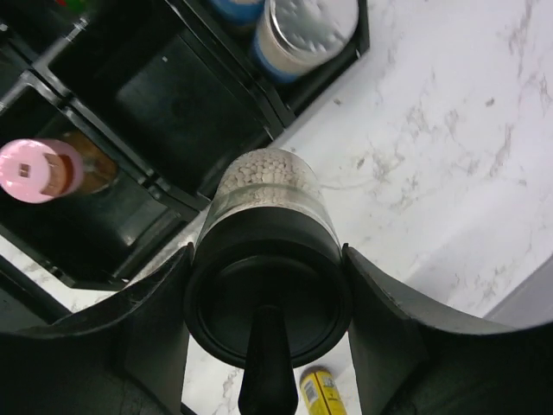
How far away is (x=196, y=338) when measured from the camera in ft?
0.401

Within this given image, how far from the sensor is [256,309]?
0.114 metres

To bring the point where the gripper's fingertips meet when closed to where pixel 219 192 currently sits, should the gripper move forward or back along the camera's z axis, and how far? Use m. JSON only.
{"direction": "forward", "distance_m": 0.019}

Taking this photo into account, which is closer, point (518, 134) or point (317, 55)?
point (317, 55)

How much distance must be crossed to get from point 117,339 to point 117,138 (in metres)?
0.245

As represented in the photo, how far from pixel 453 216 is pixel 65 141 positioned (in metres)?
0.437

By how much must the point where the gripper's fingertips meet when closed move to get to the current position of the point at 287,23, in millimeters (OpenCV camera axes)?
(10, -137, 62)

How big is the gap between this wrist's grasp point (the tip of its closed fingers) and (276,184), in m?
0.031

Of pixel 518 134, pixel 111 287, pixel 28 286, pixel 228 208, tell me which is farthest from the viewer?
pixel 518 134

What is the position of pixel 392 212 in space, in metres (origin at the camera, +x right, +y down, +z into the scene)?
(0.142, 0.005, 0.408)

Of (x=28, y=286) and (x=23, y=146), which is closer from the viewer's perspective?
(x=23, y=146)

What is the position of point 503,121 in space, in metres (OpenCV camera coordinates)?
(0.277, -0.105, 0.406)

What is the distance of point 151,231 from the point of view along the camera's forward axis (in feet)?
1.108

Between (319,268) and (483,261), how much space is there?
0.417 meters

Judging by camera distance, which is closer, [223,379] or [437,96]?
[437,96]

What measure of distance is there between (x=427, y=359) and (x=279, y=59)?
0.234 meters

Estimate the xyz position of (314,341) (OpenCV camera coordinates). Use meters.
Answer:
(0.015, 0.049, 0.124)

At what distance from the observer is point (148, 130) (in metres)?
0.351

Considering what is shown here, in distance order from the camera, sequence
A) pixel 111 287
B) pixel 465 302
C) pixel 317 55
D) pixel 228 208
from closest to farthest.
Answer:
pixel 228 208
pixel 317 55
pixel 111 287
pixel 465 302

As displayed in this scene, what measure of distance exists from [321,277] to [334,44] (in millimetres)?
168

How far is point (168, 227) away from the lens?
336 mm

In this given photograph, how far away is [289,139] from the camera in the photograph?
37.6 cm

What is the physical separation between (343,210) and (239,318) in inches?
11.77

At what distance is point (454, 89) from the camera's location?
391 mm

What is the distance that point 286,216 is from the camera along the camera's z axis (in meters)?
0.122

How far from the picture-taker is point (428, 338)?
64 millimetres

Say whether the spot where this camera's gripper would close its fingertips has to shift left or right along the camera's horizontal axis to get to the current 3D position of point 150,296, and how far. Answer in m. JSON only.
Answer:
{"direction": "left", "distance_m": 0.032}
